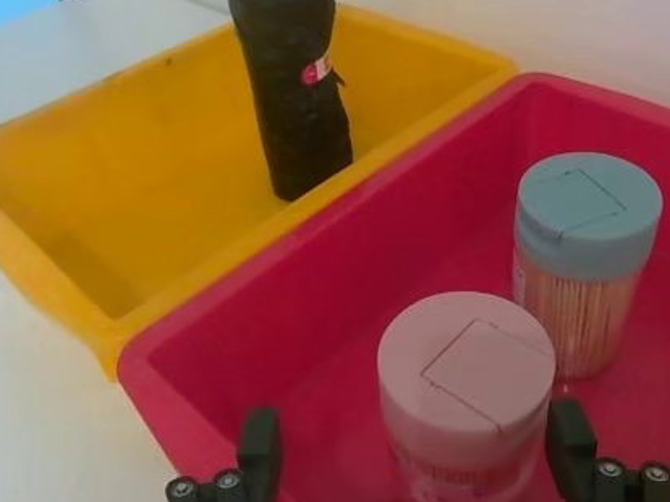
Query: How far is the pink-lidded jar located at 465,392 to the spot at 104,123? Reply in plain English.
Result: The distance is about 277 mm.
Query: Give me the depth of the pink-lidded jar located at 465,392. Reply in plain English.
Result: Approximately 168 mm.
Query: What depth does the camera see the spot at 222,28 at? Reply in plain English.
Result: Approximately 395 mm.
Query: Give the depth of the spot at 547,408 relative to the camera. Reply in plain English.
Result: About 169 mm from the camera.
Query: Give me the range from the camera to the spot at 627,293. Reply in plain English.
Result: It's 228 mm away.
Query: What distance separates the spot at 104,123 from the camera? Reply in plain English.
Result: The camera is 366 mm from the spot at 104,123.
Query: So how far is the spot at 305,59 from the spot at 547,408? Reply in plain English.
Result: Around 212 mm, point to point.
